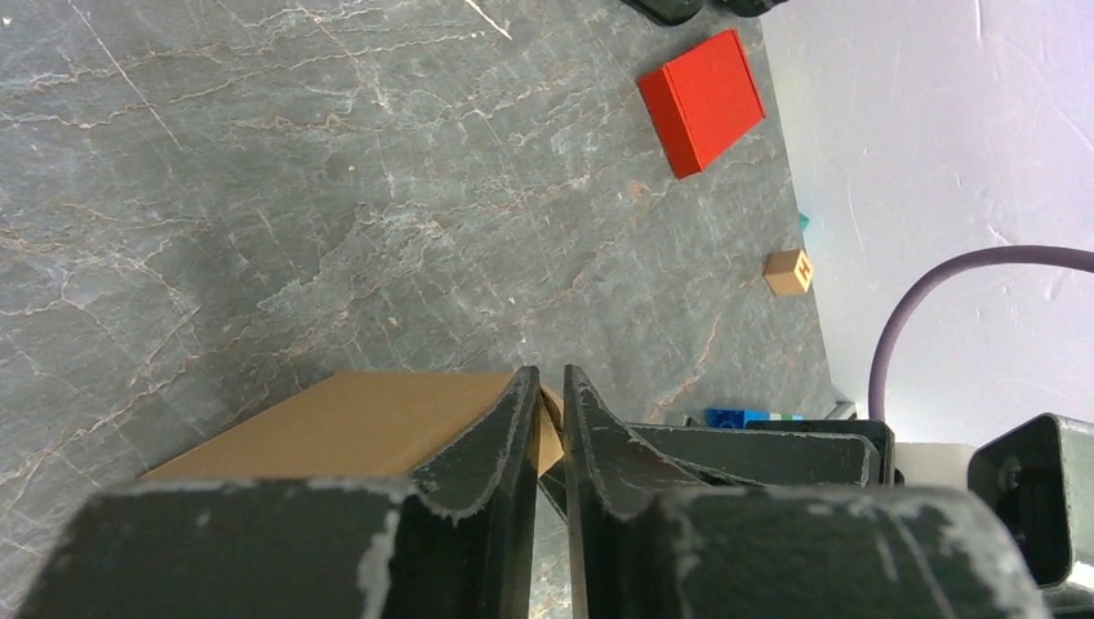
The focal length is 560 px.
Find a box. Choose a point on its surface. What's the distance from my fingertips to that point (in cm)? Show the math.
Where the fingertips would meet: pixel (548, 381), depth ≈ 14.9 cm
Box: pixel (701, 93), depth ≈ 42.0 cm
Ahead = object depth - fingertip depth = 42.0 - 14.9 = 27.1 cm
Right of the fingertips ≈ 11.2 cm
Down from the fingertips ≈ -18.3 cm
Distance = sqrt(ahead^2 + right^2 + down^2) = sqrt(27.1^2 + 11.2^2 + (-18.3)^2) = 34.6 cm
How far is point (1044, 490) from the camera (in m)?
0.139
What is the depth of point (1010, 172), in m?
0.475
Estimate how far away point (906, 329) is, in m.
0.569
